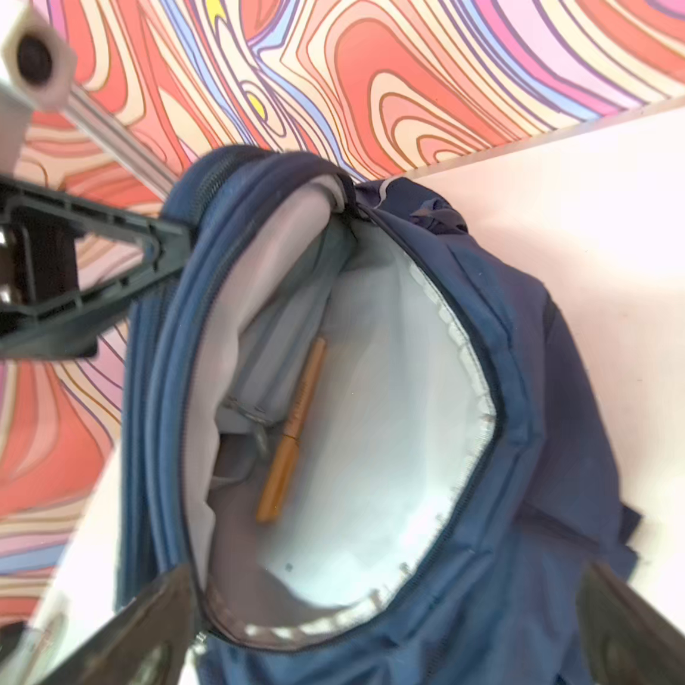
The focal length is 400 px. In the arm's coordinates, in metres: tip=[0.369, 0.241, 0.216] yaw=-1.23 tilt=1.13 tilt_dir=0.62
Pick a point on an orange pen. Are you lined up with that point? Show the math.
Orange pen: pixel (291, 431)
Going straight down, the gripper lands at: (530, 611)
Offset right in the picture ≈ -0.154 m
Offset up in the picture ≈ 0.115 m
Picture right, in the arm's axes = (cos(yaw), sin(yaw)) = (cos(-1.23), sin(-1.23)) = (0.334, -0.942)
Picture up, in the arm's axes = (-sin(yaw), cos(yaw)) = (0.942, 0.334)
Move = offset right · picture right + offset up · picture up = -0.154 · (0.334, -0.942) + 0.115 · (0.942, 0.334) = (0.057, 0.183) m
Target = tip + move = (0.369, 0.241) + (0.057, 0.183) = (0.426, 0.424) m
Distance to move = √(0.057² + 0.183²) = 0.192 m
Lined up (within 0.02 m)? 0.192 ≥ 0.02, so no
